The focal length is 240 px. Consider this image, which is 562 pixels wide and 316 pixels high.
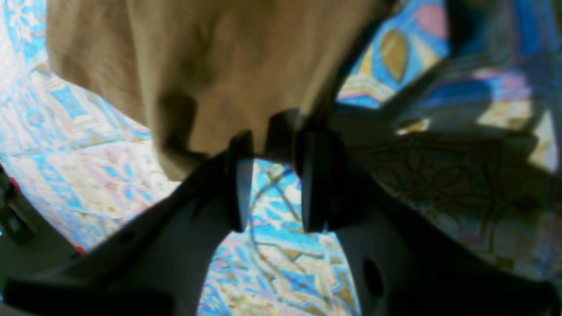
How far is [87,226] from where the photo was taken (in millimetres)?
434

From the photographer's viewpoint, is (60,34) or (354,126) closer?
(354,126)

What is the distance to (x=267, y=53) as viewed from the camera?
0.334 ft

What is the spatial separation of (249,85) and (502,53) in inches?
3.68

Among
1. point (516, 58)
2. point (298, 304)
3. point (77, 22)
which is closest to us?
point (516, 58)

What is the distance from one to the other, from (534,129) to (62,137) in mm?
380

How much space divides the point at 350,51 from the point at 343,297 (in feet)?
0.571

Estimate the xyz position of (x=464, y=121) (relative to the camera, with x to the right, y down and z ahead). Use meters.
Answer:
(0.065, -0.014, 0.086)

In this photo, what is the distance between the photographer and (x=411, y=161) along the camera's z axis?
102 mm

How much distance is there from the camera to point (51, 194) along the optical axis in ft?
1.450

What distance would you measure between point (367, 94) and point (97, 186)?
336 millimetres

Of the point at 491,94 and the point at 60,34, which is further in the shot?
the point at 60,34

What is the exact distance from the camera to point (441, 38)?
0.077m

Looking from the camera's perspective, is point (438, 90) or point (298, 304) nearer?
point (438, 90)

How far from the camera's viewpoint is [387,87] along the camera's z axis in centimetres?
9.2

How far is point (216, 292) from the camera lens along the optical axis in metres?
0.307

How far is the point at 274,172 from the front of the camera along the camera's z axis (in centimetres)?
14.3

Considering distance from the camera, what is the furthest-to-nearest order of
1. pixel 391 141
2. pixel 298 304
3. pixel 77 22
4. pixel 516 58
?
pixel 298 304 → pixel 77 22 → pixel 391 141 → pixel 516 58

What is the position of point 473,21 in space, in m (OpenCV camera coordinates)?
(0.057, -0.042, 0.071)

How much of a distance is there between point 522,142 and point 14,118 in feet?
1.604

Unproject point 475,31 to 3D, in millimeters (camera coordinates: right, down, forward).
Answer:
(58, -39, 72)

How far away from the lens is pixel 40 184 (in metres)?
0.437

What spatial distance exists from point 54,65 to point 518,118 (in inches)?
11.01
